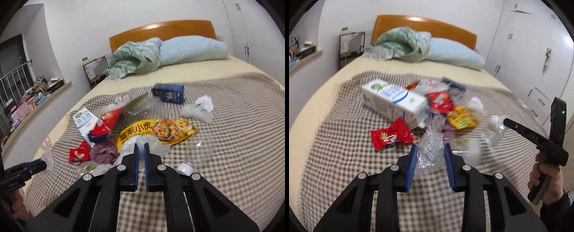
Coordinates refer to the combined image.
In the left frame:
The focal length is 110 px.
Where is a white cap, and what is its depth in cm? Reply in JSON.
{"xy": [184, 167], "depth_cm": 17.7}
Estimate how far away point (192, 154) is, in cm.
22.6
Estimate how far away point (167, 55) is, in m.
0.92
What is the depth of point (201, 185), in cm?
6.4
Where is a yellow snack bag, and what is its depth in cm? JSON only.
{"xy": [157, 132], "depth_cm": 26.5}
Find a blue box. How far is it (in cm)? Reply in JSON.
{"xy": [168, 95], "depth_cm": 41.9}
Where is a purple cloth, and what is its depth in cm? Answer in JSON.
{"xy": [104, 153], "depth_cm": 23.4}
